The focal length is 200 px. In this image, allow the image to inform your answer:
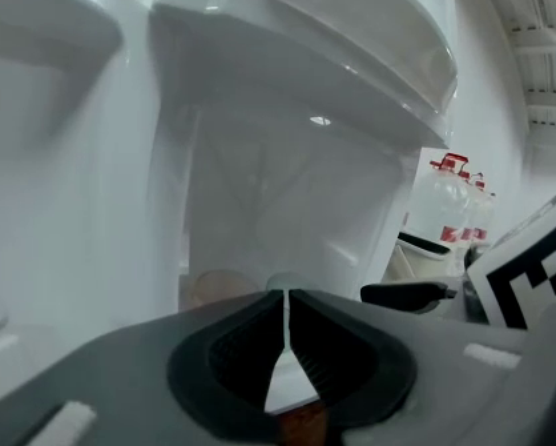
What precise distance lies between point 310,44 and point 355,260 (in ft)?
0.857

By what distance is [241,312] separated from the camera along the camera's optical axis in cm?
8.8

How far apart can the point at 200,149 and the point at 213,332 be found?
0.255 m

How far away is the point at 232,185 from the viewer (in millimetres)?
302

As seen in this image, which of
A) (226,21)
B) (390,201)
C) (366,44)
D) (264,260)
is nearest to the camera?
(226,21)

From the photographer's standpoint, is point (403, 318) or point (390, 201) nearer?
point (403, 318)

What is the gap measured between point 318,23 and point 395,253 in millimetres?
624

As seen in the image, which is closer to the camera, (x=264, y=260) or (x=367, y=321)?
(x=367, y=321)

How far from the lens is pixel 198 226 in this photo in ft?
0.998

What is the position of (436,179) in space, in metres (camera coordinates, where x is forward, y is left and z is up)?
(0.700, -0.668, 0.164)

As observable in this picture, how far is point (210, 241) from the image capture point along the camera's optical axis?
322mm

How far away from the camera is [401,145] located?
0.203 meters

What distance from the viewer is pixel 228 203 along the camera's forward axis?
12.20 inches

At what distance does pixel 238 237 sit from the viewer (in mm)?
341

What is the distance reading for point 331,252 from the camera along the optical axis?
313 mm

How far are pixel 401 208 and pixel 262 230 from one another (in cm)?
22.3

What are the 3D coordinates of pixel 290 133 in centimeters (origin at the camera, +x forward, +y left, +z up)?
(30.4, -2.1, 14.5)

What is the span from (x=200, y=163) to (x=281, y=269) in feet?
0.843

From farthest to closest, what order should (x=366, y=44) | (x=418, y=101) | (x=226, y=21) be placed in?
(x=418, y=101)
(x=366, y=44)
(x=226, y=21)

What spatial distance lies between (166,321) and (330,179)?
311mm

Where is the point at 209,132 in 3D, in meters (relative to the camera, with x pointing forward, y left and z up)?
(0.255, 0.098, 0.127)

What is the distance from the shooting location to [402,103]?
4.86 inches

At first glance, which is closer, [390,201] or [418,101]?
[418,101]
